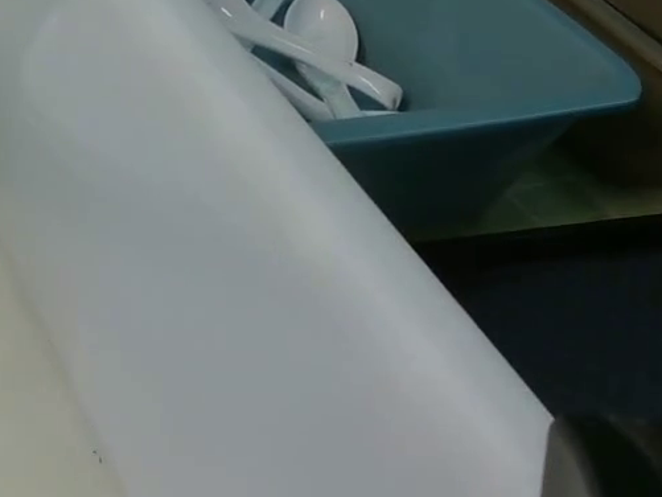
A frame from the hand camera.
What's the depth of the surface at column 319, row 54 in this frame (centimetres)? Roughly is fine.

63cm

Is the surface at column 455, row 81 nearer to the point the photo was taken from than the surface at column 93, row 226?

no

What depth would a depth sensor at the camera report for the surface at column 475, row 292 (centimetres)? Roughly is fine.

54cm

